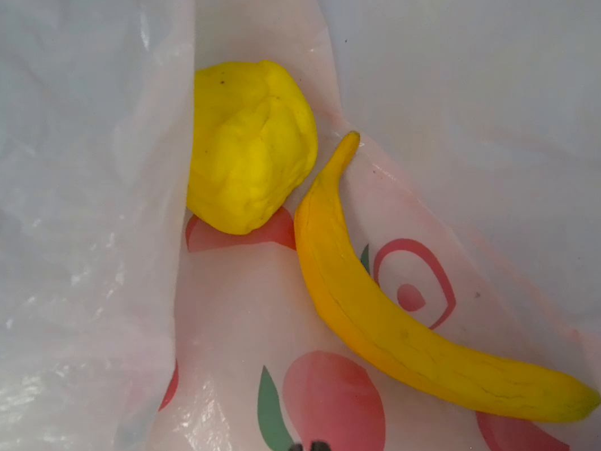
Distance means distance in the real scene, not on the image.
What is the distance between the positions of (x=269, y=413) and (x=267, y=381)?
0.047ft

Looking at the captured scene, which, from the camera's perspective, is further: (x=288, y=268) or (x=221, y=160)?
(x=288, y=268)

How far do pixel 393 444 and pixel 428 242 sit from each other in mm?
102

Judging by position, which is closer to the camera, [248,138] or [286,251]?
[248,138]

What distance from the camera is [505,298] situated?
216mm

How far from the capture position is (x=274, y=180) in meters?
0.173

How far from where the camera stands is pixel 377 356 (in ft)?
0.601

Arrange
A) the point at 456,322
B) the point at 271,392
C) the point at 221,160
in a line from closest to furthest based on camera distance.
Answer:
1. the point at 221,160
2. the point at 271,392
3. the point at 456,322

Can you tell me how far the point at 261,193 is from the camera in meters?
0.170

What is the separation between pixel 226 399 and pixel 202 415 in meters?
0.013

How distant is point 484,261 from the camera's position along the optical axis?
219 mm

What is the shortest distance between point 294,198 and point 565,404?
168 mm

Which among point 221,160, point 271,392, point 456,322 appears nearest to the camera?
point 221,160

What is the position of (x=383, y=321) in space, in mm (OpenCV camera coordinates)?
(41, 44, 184)

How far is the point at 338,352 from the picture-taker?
195mm

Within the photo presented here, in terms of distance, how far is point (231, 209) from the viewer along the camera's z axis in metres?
0.172

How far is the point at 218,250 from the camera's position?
7.76 inches

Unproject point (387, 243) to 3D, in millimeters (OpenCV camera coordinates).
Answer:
(49, 10, 214)

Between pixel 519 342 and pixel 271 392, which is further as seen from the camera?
pixel 519 342

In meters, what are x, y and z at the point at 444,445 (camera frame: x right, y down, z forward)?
(0.074, 0.106, 0.191)

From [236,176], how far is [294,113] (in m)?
0.038

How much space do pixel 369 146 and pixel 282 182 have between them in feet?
0.236

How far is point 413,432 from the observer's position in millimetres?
191
